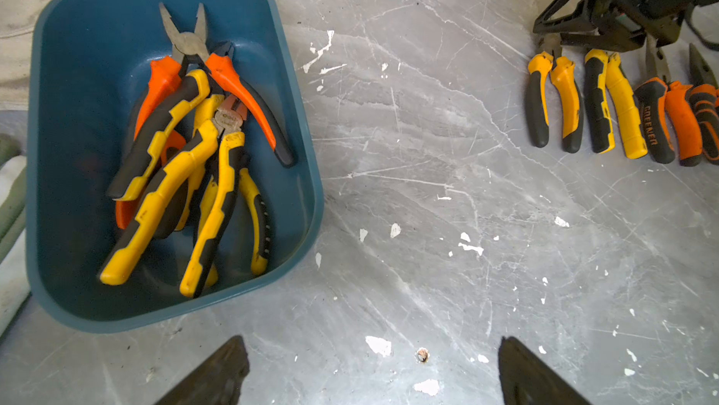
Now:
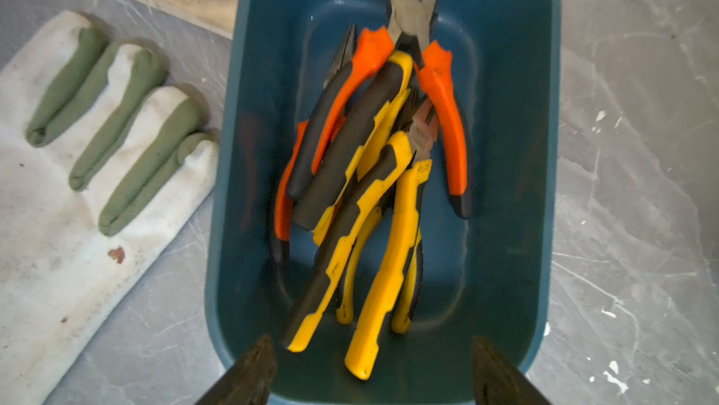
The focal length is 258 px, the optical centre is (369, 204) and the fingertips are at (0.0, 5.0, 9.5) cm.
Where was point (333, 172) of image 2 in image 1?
[137, 154]
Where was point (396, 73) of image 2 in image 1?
[191, 83]
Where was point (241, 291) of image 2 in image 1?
[79, 270]
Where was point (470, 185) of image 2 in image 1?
[283, 141]
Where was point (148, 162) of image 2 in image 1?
out of view
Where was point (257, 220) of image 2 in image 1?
[94, 218]
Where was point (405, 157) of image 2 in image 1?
[210, 133]
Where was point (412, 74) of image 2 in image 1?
[211, 82]
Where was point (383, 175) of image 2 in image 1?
[189, 147]
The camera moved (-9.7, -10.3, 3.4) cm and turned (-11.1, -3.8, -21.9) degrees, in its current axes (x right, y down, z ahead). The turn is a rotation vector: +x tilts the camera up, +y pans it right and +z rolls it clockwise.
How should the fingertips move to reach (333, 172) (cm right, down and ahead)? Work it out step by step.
Match in image 1: (137, 154)
Lens distortion: small
With the camera's turn undone = (137, 154) rotated by (11.1, 3.8, 21.9) degrees = (192, 20)
Disparity in y = 20 − 172 = -152 px
Pixels from centre = 20 − 204 = -184 px
Depth = (focal length × move down − pixels from centre × move ahead) ÷ disparity = (258 × (-10.3) − (-184) × 3.4) ÷ (-152) = (-2657.4 − (-625.6)) ÷ (-152) = -2031.8 ÷ (-152) = 13.4 cm
Right of the camera = (x − centre x) × depth ÷ focal length = (333 − 369) × 13.4 ÷ 258 = -1.9 cm
Down from the camera = (y − centre y) × depth ÷ focal length = (172 − 204) × 13.4 ÷ 258 = -1.7 cm
From the fingertips = (right, down, depth) − fingertips = (-1.9, -1.7, 13.4) − (0.0, 5.0, 9.5) = (-1.9, -6.7, 3.9) cm
Would the fingertips close on that exact spot? no
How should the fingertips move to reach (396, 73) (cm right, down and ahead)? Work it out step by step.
Match in image 1: (191, 83)
Lens distortion: small
With the camera's turn undone = (191, 83) rotated by (11.1, 3.8, 21.9) degrees = (264, -42)
Disparity in x = 264 − 396 = -132 px
Pixels from centre = 264 − 369 = -105 px
Depth = (focal length × move right − pixels from centre × move ahead) ÷ disparity = (258 × (-9.7) − (-105) × 3.4) ÷ (-132) = (-2502.6 − (-357)) ÷ (-132) = -2145.6 ÷ (-132) = 16.3 cm
Right of the camera ≈ 1.7 cm
Down from the camera ≈ -7.7 cm
From the fingertips = (right, down, depth) − fingertips = (1.7, -7.7, 16.3) − (0.0, 5.0, 9.5) = (1.7, -12.7, 6.8) cm
Would the fingertips close on that exact spot? no
